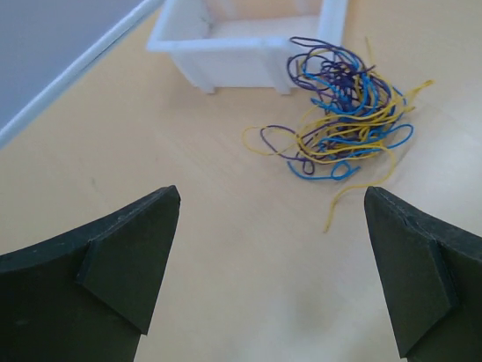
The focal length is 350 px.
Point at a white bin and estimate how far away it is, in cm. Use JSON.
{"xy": [231, 13], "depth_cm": 41.9}
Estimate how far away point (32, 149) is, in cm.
43.2
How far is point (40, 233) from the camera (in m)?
0.37
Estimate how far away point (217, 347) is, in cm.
27.8
